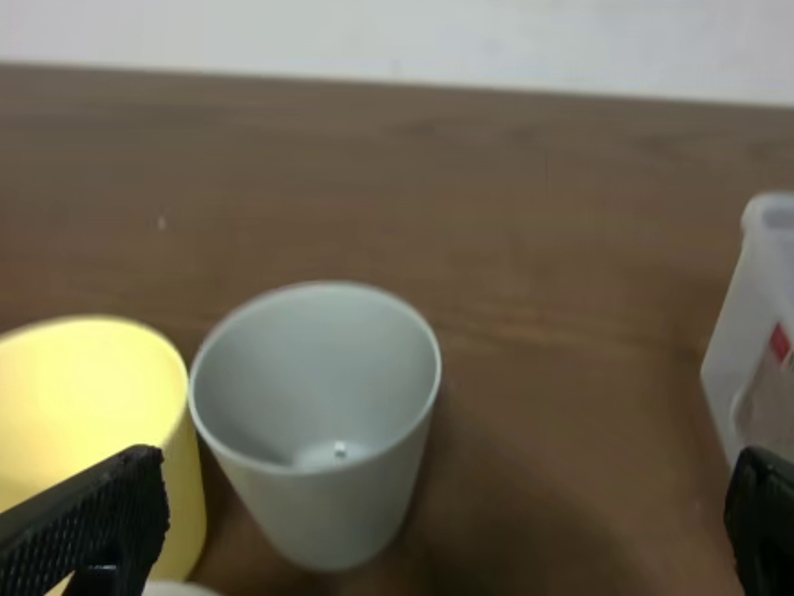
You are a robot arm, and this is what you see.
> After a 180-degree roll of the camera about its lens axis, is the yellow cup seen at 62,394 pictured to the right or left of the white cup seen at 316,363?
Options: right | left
right
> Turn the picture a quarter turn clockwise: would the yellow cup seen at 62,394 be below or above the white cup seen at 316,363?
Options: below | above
above
